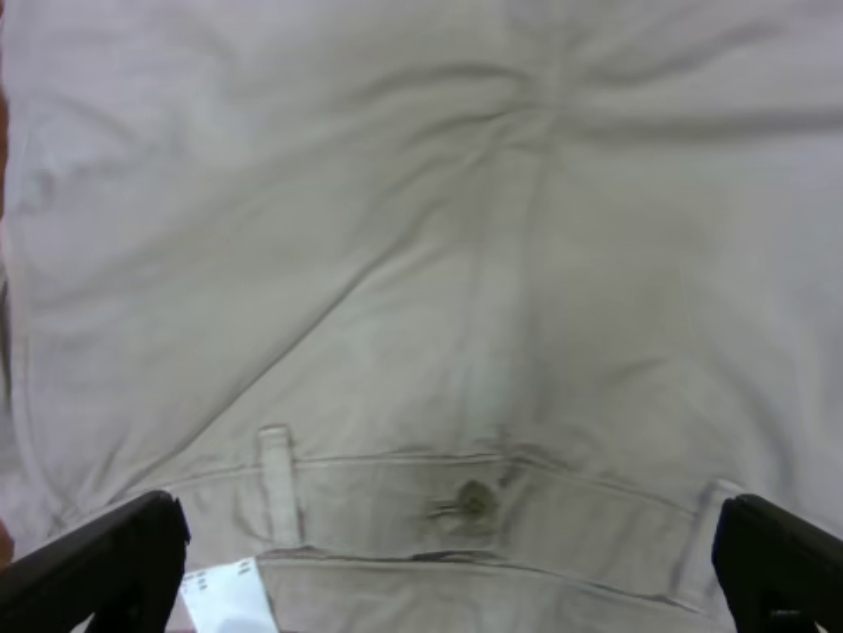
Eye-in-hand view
Is the cloth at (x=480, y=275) to the gripper's left or to its right?
right
The cloth — how far ahead of the fingertips along the approach axis? (Unit: m)
0.174 m
